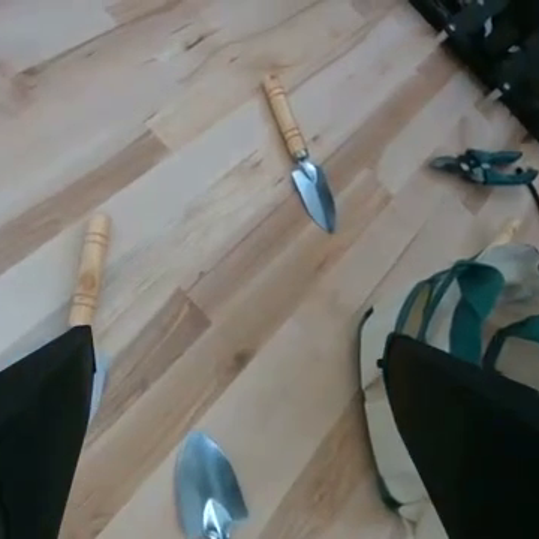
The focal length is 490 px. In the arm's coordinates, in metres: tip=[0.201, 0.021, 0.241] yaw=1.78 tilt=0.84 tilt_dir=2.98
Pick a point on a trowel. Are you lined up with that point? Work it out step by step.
Trowel: at (210, 500)
Going straight down, the gripper lands at: (82, 445)
Error right in the picture ≈ 0.092 m
Error up in the picture ≈ -0.035 m
Picture right, in the arm's axes = (cos(yaw), sin(yaw)) = (cos(1.78), sin(1.78)) = (-0.208, 0.978)
Picture up, in the arm's axes = (-sin(yaw), cos(yaw)) = (-0.978, -0.208)
Move = error right × picture right + error up × picture up = 0.092 × (-0.208, 0.978) + (-0.035) × (-0.978, -0.208) = (0.015, 0.097) m
Target = tip + move = (0.201, 0.021) + (0.015, 0.097) = (0.216, 0.118) m
Distance to move = √(0.015² + 0.097²) = 0.098 m
Lined up (within 0.02 m)? 0.098 ≥ 0.02, so no
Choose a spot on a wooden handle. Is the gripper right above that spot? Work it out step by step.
Wooden handle: at (273, 87)
Going straight down, the gripper lands at: (82, 445)
Error right in the picture ≈ 0.151 m
Error up in the picture ≈ 0.350 m
Picture right, in the arm's axes = (cos(yaw), sin(yaw)) = (cos(1.78), sin(1.78)) = (-0.208, 0.978)
Picture up, in the arm's axes = (-sin(yaw), cos(yaw)) = (-0.978, -0.208)
Move = error right × picture right + error up × picture up = 0.151 × (-0.208, 0.978) + 0.350 × (-0.978, -0.208) = (-0.374, 0.075) m
Target = tip + move = (0.201, 0.021) + (-0.374, 0.075) = (-0.173, 0.096) m
Distance to move = √((-0.374)² + 0.075²) = 0.381 m
Lined up (within 0.02 m)? 0.381 ≥ 0.02, so no
